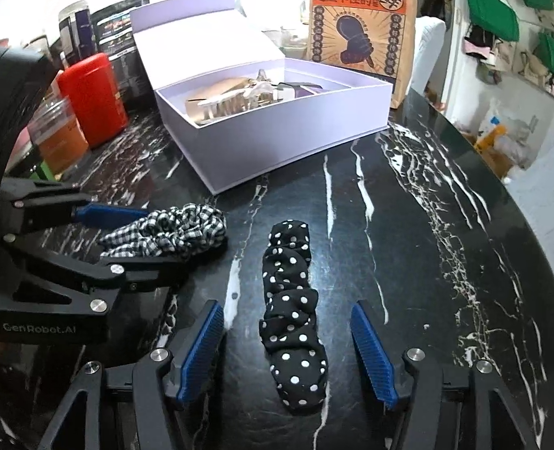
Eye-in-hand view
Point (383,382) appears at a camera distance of sixty-four millimetres.
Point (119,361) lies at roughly one hundred six millimetres from the camera.
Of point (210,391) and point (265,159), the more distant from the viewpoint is point (265,159).
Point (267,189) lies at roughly one hundred ninety-five millimetres from the camera.
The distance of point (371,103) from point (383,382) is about two hundred fifty millimetres.
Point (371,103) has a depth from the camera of two hundred twenty-six millimetres.
